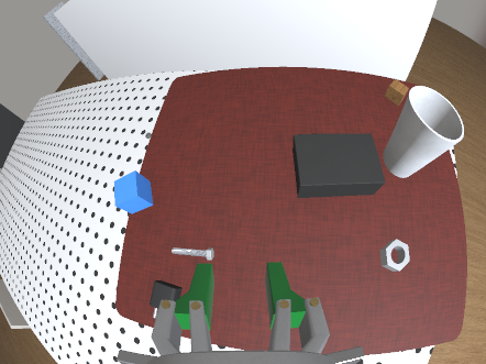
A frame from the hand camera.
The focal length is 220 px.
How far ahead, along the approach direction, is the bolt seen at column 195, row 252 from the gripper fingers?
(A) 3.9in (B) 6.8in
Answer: (A)
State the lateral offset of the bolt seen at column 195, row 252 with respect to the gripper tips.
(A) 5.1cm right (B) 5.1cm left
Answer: (B)
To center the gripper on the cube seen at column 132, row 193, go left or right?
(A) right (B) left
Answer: (B)
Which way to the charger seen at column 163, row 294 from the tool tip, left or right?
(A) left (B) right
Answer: (A)
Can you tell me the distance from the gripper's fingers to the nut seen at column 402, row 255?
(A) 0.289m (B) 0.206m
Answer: (B)
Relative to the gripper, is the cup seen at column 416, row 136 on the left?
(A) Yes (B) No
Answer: (B)
